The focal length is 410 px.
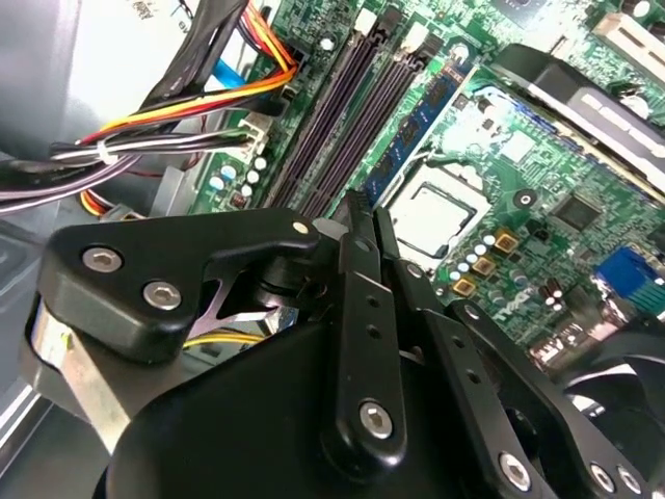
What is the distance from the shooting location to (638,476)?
85 mm

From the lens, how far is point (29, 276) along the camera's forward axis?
0.593 feet

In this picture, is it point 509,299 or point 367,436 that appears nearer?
point 367,436

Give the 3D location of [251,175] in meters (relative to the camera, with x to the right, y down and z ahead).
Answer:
(-0.040, -0.036, 0.210)

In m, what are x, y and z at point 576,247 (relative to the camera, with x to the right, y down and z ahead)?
(0.141, 0.001, 0.235)

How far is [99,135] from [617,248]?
269 millimetres

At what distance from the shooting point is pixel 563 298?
25.2 centimetres

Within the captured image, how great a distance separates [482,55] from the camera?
18.3cm

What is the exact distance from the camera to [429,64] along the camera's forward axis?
0.186 metres

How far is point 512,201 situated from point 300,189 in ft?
0.374

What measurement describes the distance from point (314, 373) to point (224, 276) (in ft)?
0.112

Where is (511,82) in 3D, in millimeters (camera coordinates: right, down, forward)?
(73, -66, 164)

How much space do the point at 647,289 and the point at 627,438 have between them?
0.081 meters

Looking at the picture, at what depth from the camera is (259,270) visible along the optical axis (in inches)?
4.42

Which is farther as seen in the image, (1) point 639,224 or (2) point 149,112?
(1) point 639,224

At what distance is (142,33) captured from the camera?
0.674ft

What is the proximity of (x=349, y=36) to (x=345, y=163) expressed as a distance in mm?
60

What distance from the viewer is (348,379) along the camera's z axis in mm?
70

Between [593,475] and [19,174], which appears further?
[19,174]

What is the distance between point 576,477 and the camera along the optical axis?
79mm

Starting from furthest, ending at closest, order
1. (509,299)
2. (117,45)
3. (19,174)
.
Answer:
(509,299) > (117,45) > (19,174)

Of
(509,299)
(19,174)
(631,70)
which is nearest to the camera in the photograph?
(19,174)

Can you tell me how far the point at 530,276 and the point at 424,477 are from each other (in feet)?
0.687
